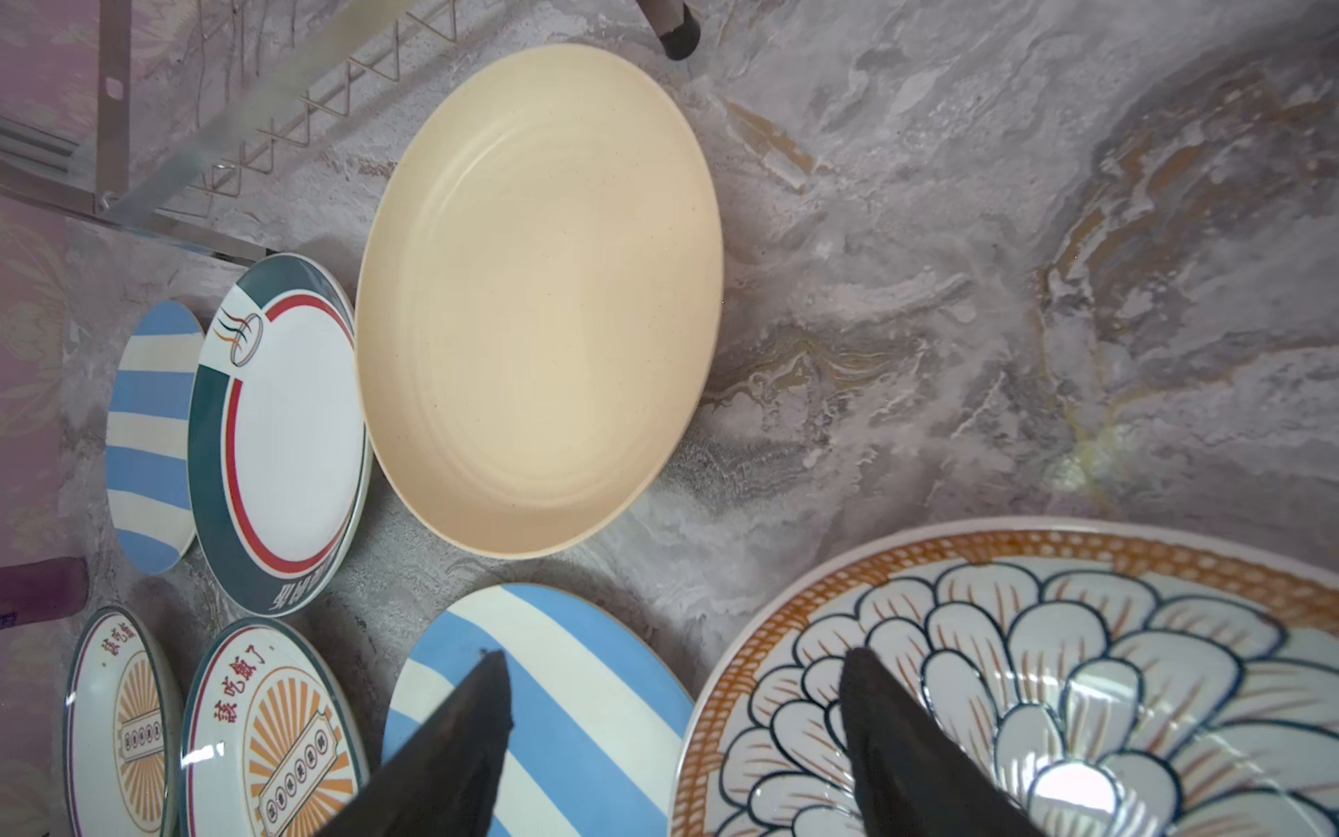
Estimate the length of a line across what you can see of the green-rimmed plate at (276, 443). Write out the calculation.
True size ≈ 19.9 cm
Opposite edges: (280, 254), (280, 614)
Apparent size = 614 - 254 = 360 px
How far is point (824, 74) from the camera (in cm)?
17.1
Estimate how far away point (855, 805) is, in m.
0.079
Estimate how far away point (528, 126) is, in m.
0.222
